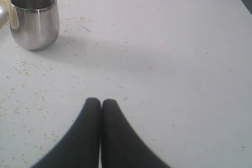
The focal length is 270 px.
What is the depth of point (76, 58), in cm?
42.7
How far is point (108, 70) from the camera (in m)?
0.410
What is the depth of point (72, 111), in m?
0.341
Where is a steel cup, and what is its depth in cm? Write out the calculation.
Location: (34, 20)
Endpoints: (9, 20), (59, 20)
Span in the image = 59 - 9 = 50 px
Physical span: about 7.3 cm
Depth = focal length * physical span / span in the image = 270 * 7.3 / 50 = 39.4 cm
